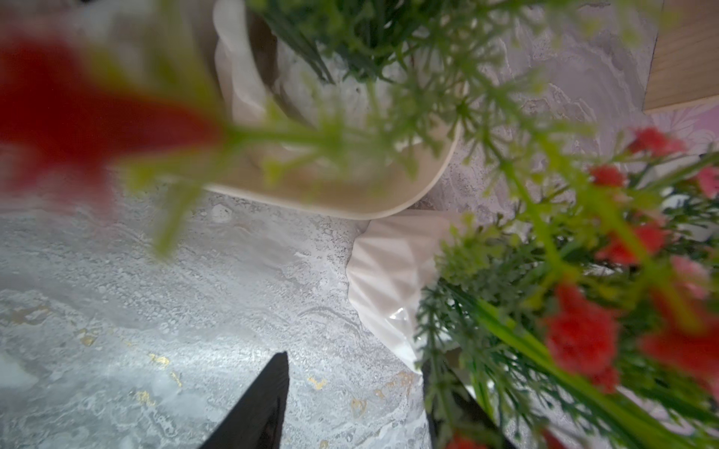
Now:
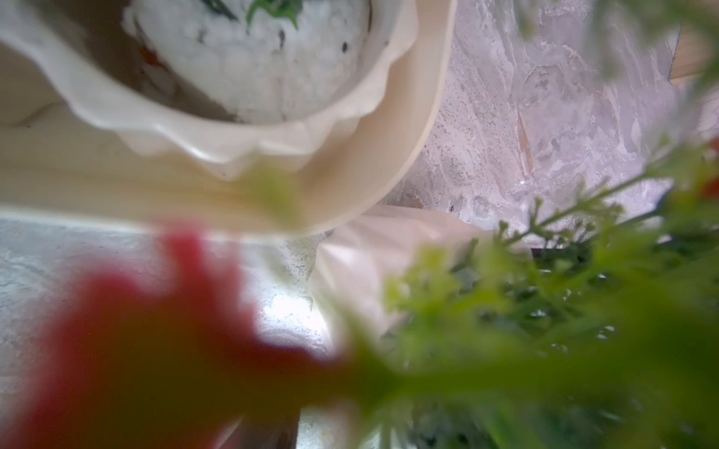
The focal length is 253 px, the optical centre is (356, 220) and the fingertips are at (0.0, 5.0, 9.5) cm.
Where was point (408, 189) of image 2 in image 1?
[424, 198]
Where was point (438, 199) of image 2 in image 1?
[448, 206]
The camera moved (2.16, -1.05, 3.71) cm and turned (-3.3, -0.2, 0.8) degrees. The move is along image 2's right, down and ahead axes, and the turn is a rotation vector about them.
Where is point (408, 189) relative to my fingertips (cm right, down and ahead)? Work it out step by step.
Match in image 1: (424, 198)
Lens distortion: small
Corrected for the turn = (424, 198) rotated by (3.3, 0.2, -0.8) degrees = (425, 182)
Shift in x = 425 - 408 = 17 px
Pixels from centre = 425 - 356 = 69 px
Depth = (focal length · move right - pixels from centre · move ahead) / shift = (253 · 2.16 - 69 · 3.71) / 17 = (546.48 - 255.99) / 17 = 290.49 / 17 = 17.1 cm
Right of the camera = (x - centre x) · depth / focal length = (408 - 356) · 17.1 / 253 = 3.5 cm
Down from the camera = (y - centre y) · depth / focal length = (189 - 220) · 17.1 / 253 = -2.1 cm
From the fingertips = (right, down, depth) - fingertips = (3.5, -2.1, 17.1) - (0.0, 5.0, 9.5) = (3.5, -7.1, 7.6) cm
Between the fingers? no
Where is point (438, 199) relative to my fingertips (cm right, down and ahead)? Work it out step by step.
Match in image 1: (448, 206)
Lens distortion: small
Corrected for the turn = (448, 206) rotated by (3.3, 0.2, -0.8) degrees = (449, 190)
Shift in x = 449 - 438 = 11 px
Pixels from centre = 449 - 356 = 93 px
Depth = (focal length · move right - pixels from centre · move ahead) / shift = (253 · 2.16 - 93 · 3.71) / 11 = (546.48 - 345.03) / 11 = 201.45 / 11 = 18.3 cm
Right of the camera = (x - centre x) · depth / focal length = (438 - 356) · 18.3 / 253 = 5.9 cm
Down from the camera = (y - centre y) · depth / focal length = (199 - 220) · 18.3 / 253 = -1.5 cm
From the fingertips = (right, down, depth) - fingertips = (5.9, -1.5, 18.3) - (0.0, 5.0, 9.5) = (5.9, -6.5, 8.8) cm
Between the fingers? no
